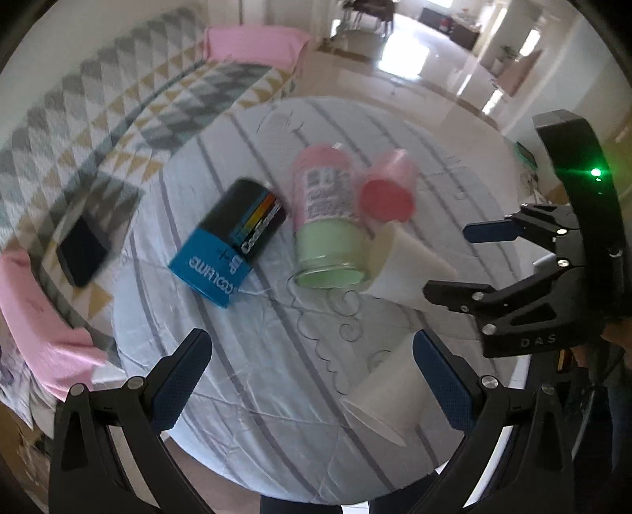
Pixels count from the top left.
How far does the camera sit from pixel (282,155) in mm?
291 mm
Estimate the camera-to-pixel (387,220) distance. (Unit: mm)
271 mm
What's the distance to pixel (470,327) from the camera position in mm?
240 mm
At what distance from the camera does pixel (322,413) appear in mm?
195 mm
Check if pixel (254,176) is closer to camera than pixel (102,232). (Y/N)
Y
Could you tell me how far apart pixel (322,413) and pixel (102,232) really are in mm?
807 mm
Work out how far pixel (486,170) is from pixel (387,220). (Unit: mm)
1855 mm
